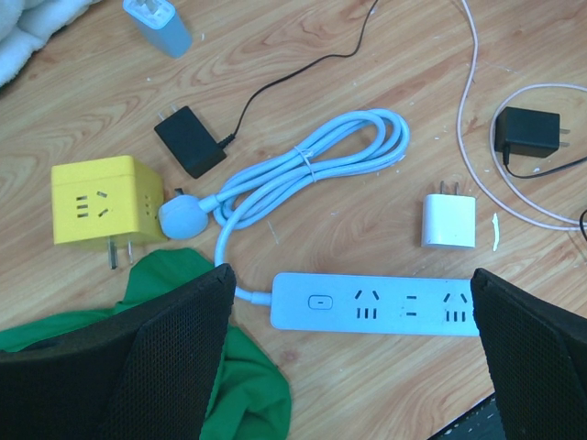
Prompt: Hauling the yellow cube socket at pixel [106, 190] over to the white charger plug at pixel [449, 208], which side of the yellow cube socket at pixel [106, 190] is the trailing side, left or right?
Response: Left.

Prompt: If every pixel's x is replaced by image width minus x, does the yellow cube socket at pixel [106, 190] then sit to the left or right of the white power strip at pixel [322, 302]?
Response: Right.

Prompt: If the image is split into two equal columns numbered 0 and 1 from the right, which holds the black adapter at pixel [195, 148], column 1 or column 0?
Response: Column 1.

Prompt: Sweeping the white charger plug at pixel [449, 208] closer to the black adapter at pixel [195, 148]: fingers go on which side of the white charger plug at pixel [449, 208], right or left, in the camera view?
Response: Right.

